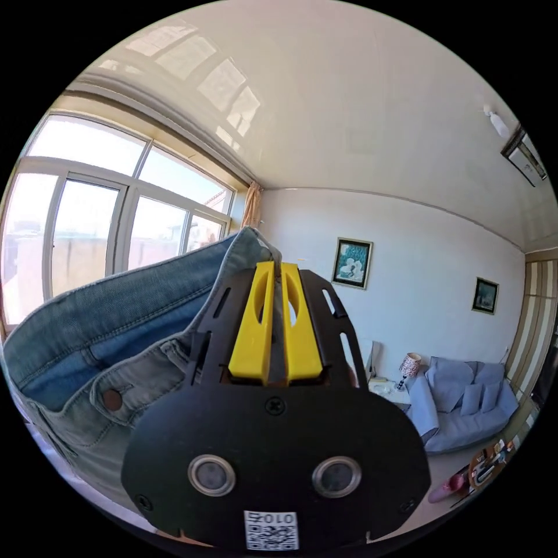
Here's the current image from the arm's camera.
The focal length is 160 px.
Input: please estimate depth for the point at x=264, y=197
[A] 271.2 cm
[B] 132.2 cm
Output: [A]
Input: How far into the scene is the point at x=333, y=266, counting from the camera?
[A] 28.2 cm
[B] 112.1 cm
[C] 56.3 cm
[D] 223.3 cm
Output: [D]
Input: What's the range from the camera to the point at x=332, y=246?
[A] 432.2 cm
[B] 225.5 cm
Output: [B]
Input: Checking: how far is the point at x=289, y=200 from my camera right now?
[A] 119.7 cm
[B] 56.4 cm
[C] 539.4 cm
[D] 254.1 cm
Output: [D]
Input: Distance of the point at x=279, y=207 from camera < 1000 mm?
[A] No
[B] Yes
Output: [A]
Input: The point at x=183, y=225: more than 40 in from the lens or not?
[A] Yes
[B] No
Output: [A]
